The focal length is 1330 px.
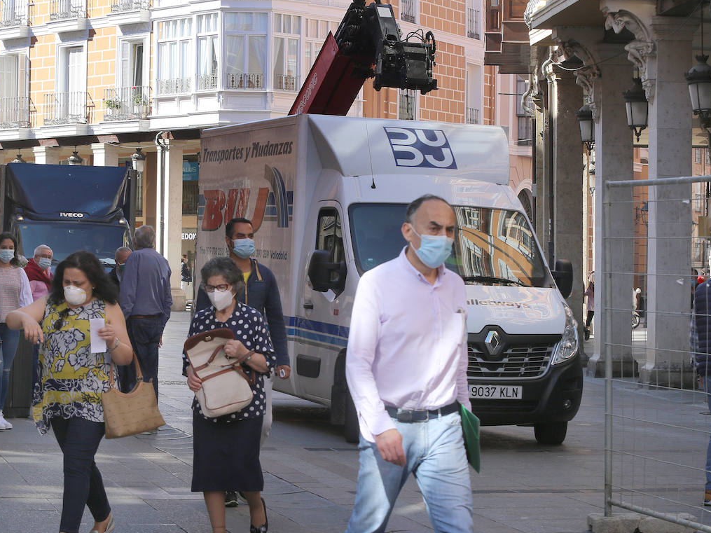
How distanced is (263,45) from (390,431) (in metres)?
39.5

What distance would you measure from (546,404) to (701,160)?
74.9ft

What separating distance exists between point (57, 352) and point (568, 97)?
19.7m

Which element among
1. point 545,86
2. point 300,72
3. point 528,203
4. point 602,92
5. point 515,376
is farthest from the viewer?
point 528,203

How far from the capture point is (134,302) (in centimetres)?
1315

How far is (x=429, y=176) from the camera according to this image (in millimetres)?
13506

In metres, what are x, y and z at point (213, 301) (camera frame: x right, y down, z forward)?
(-0.82, 0.20, 7.67)

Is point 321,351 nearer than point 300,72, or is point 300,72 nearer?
point 321,351

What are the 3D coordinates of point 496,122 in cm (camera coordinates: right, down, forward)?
(597, -606, 5628)

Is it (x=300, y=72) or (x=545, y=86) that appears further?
(x=300, y=72)

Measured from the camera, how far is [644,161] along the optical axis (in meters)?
46.1

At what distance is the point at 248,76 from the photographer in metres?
43.8

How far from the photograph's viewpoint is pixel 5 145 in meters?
51.9

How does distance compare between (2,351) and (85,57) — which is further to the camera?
(85,57)

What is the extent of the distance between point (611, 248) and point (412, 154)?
17.9 ft

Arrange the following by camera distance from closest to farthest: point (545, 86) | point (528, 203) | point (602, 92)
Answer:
point (602, 92), point (545, 86), point (528, 203)

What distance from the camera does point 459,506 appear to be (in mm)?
5340

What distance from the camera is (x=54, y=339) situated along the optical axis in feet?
24.1

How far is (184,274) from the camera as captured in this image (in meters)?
47.7

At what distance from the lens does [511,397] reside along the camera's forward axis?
1230 centimetres

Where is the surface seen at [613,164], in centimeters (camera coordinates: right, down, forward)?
(438, -174, 2271)

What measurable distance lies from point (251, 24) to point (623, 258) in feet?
120

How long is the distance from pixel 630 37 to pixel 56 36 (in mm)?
33084
